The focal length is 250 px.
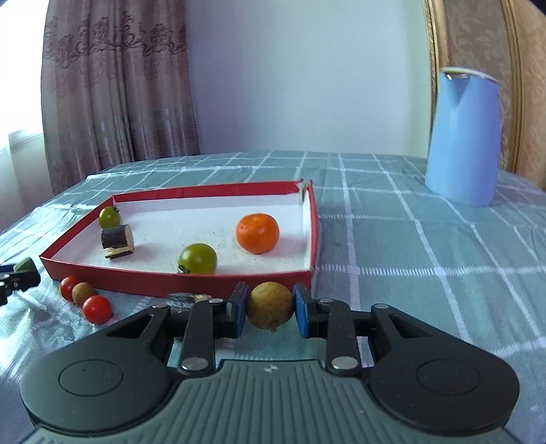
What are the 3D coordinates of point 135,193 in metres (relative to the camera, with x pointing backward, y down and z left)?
(-0.368, -0.056, 0.219)

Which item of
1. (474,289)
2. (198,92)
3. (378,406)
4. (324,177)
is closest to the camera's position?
(378,406)

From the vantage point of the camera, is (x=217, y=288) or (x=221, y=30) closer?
(x=217, y=288)

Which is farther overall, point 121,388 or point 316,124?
point 316,124

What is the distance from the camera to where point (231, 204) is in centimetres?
35.8

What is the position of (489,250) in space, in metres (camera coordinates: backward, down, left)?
(-0.223, 0.027, -0.265)

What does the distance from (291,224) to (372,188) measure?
18.5 centimetres

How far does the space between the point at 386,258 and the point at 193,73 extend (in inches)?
56.93

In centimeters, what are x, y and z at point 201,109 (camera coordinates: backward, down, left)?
(-130.5, -67.3, 39.8)

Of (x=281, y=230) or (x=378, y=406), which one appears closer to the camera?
(x=378, y=406)

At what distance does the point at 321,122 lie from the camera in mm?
1061

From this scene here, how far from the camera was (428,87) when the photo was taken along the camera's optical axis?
0.758 m

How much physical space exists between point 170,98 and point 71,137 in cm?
59.7

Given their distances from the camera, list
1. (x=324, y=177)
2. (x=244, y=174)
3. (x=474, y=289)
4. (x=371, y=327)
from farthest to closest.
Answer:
(x=244, y=174)
(x=324, y=177)
(x=474, y=289)
(x=371, y=327)

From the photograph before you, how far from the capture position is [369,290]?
20.2 centimetres

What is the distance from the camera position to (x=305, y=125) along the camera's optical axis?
3.618ft

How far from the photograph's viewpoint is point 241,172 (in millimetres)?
513

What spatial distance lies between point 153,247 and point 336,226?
8.74 inches

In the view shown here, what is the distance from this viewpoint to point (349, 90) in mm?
934

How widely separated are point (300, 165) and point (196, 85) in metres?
1.088

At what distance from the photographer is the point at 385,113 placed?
2.978 ft

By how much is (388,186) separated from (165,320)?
16.63 inches

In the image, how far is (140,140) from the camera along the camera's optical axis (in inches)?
41.33
